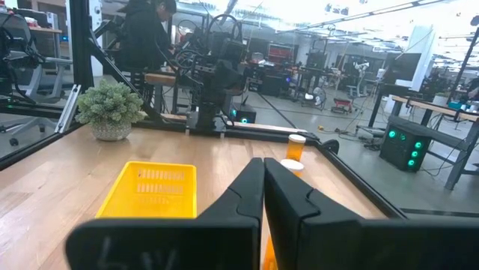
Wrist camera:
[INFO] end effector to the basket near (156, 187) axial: 25.5 cm.
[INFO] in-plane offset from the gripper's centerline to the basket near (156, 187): Left by 15.0 cm, down by 17.2 cm.
